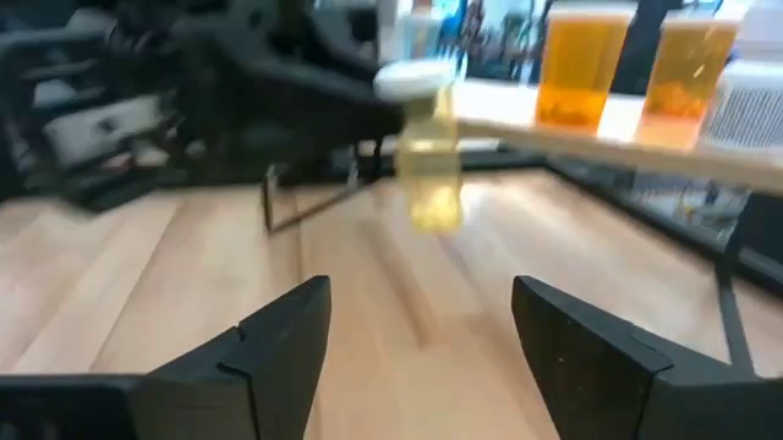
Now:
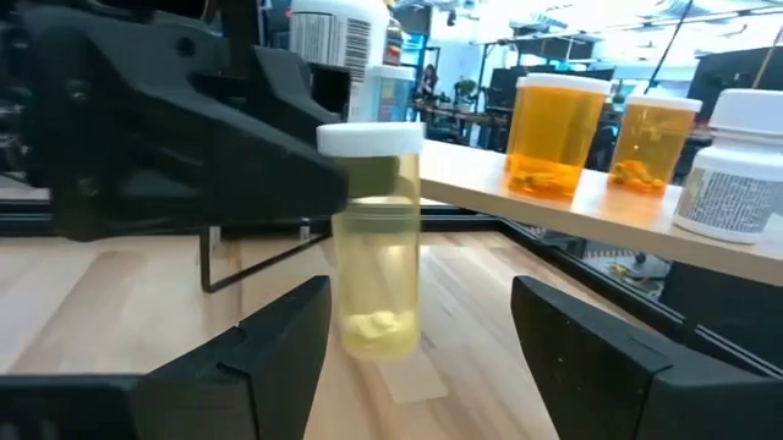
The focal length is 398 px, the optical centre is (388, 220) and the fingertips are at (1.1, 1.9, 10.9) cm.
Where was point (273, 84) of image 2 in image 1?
[327, 42]
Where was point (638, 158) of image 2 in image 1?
[676, 80]
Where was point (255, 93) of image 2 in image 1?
[309, 45]
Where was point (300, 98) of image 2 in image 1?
[349, 51]
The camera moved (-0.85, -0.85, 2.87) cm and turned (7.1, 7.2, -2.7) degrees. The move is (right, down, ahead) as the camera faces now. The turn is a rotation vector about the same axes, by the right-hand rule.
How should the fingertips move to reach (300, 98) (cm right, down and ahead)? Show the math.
Match in image 1: (349, 51)
Lens distortion: small
Without the rotation = (349, 51) rotated by (-7.1, -7.2, 2.7) degrees = (307, 101)
Parallax in x = 307 - 300 = 7 px, too small to triangulate
Estimated depth ~ 14.8 cm
Right of the camera = (x - centre x) * depth / focal length = (300 - 388) * 14.8 / 398 = -3.3 cm
Down from the camera = (y - centre y) * depth / focal length = (98 - 220) * 14.8 / 398 = -4.5 cm
Offset = (right, down, depth) - fingertips = (-3.3, -4.5, 14.8) - (1.1, 1.9, 10.9) = (-4.4, -6.4, 3.9) cm
Is that point where the fingertips would close? no
